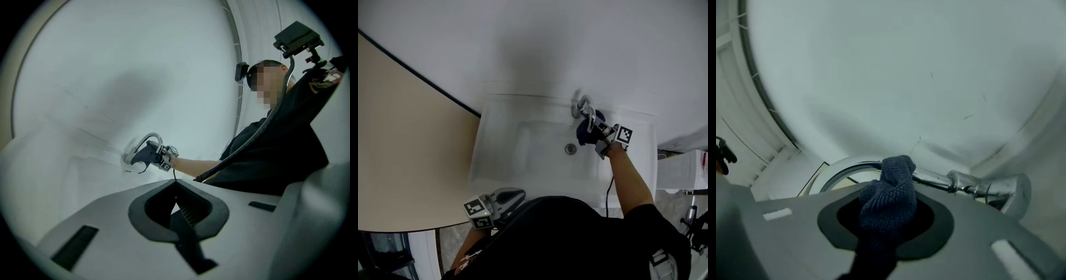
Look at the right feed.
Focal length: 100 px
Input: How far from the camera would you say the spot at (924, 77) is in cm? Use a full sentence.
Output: The range from the camera to the spot at (924, 77) is 9.9 centimeters.
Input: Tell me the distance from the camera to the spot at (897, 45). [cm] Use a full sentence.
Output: The spot at (897, 45) lies at roughly 8.5 centimeters from the camera.
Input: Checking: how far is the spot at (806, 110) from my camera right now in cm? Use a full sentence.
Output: The camera sees the spot at (806, 110) at a depth of 31.5 centimeters.
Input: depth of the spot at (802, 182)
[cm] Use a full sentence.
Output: The z-distance from the camera to the spot at (802, 182) is 88.7 centimeters.
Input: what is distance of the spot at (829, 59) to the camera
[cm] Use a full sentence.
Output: Looking through the camera, the spot at (829, 59) is about 12.9 centimeters away.
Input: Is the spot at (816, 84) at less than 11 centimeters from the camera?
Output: No
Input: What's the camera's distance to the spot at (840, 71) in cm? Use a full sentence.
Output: The distance between the lens and the spot at (840, 71) is 14.0 centimeters.
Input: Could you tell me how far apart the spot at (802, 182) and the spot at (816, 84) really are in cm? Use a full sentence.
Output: The distance separating the spot at (802, 182) and the spot at (816, 84) is roughly 123.8 centimeters.
